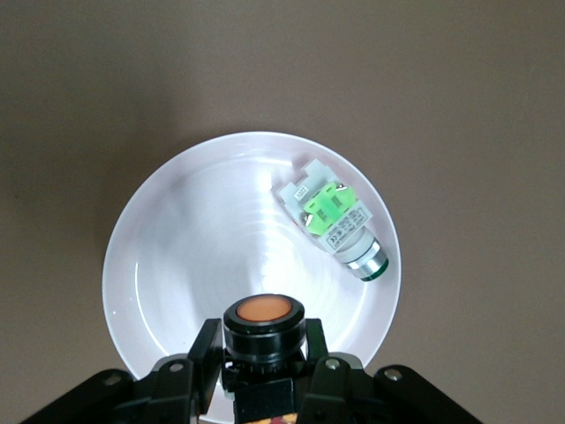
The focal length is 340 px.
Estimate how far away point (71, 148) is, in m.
0.193
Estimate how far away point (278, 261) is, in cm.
22.6
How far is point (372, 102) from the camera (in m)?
0.230
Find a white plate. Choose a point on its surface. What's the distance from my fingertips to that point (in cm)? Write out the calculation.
Where the fingertips would meet: at (262, 337), depth ≈ 16.4 cm
White plate: at (205, 238), depth ≈ 21.2 cm
Ahead = object depth − fingertip depth = 21.2 − 16.4 = 4.8 cm
Right of the fingertips ≈ -3.8 cm
Down from the fingertips ≈ -4.4 cm
Straight-line distance = √(ahead² + right² + down²) = √(4.8² + (-3.8)² + (-4.4)²) = 7.5 cm
